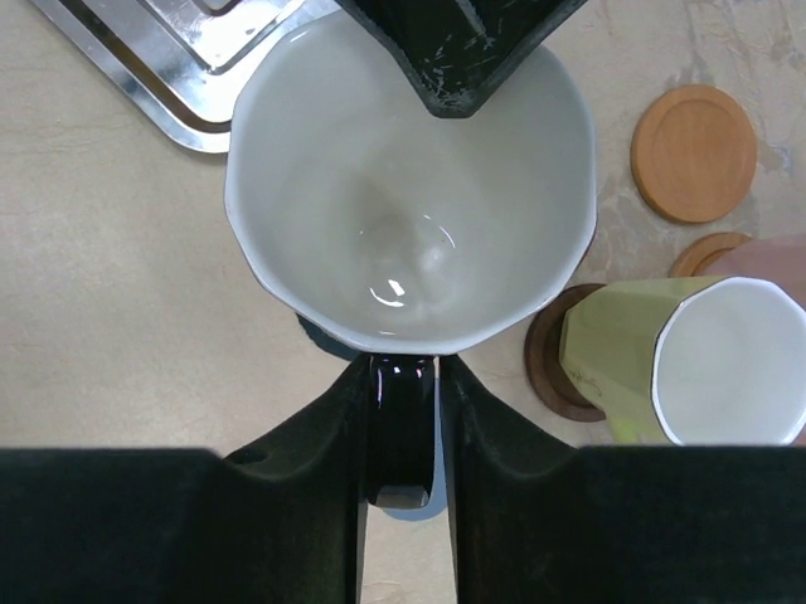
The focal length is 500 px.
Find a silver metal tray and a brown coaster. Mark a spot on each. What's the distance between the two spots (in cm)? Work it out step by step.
Silver metal tray: pixel (183, 57), depth ≈ 27.4 cm
Brown coaster: pixel (695, 147), depth ≈ 32.2 cm
Offset in the image plane ≈ 31.7 cm
Depth offset = 32.2 - 27.4 = 4.8 cm
Total distance = √(offset in the image plane² + depth offset²) = √(31.7² + 4.8²) = 32.1 cm
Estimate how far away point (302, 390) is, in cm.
29.6
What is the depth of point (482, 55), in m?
0.110
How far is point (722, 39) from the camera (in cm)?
32.8
